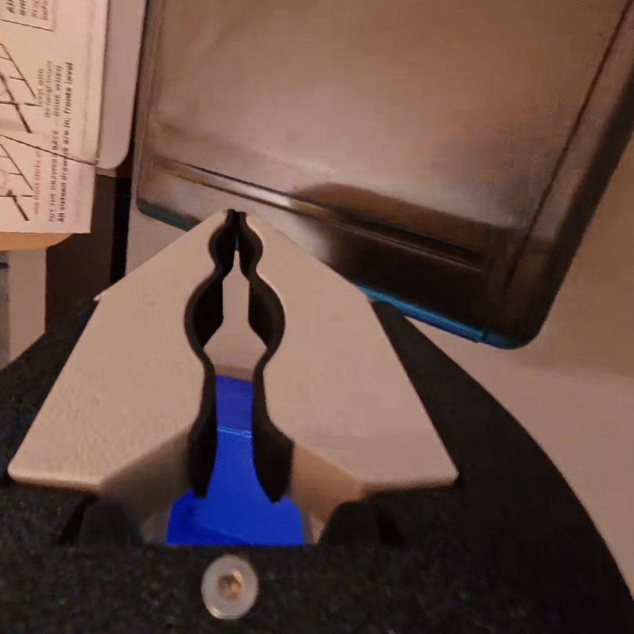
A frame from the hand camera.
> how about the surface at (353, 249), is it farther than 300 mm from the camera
no
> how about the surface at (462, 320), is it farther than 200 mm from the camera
no
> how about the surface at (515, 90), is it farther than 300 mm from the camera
no
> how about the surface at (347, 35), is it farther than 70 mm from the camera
yes
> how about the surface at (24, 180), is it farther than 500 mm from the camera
no
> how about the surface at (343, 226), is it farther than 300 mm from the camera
no
